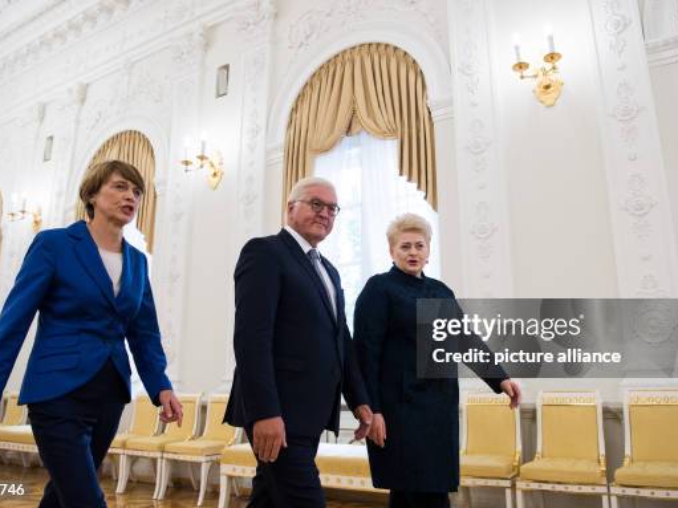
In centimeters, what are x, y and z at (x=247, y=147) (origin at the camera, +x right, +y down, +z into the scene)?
(-93, -107, 573)

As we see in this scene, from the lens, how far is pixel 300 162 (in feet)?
17.4

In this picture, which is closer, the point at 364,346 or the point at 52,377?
the point at 52,377

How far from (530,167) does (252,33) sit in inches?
135

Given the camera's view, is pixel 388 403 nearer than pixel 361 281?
Yes

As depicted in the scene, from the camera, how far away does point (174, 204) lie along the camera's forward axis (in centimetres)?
618

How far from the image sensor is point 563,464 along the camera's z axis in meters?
3.13

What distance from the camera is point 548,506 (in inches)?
138

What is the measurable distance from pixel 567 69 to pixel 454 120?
880 mm

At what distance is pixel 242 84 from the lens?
598 cm

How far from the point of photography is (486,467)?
10.6 ft

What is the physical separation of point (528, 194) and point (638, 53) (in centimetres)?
118

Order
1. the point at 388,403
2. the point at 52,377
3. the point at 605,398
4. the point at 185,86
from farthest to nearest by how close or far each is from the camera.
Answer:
1. the point at 185,86
2. the point at 605,398
3. the point at 388,403
4. the point at 52,377

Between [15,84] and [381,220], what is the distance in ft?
23.3

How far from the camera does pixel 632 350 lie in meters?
3.57

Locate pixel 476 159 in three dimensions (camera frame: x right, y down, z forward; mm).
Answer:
(1048, -716, 4292)

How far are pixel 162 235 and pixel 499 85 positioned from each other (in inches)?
153

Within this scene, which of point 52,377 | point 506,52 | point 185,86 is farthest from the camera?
point 185,86

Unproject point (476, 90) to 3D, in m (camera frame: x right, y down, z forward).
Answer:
(1.07, -1.27, 4.40)

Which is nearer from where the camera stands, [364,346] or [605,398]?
[364,346]

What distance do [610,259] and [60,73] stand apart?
7.71 meters

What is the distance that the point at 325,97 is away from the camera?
531 cm

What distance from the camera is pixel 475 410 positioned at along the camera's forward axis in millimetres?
3723
